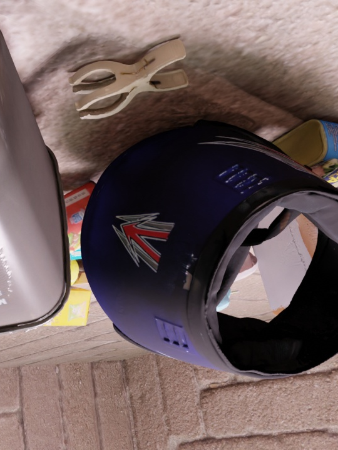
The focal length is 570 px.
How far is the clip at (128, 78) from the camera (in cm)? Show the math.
Edge pixels: (69, 84), (185, 50)
True size ≈ 10.1 cm
Size in pixels = √((185 - 69)² + (84 - 50)²) = 121 px
Distance from the camera = focal length · true size / size in pixels = 570 · 10.1 / 121 = 47.6 cm
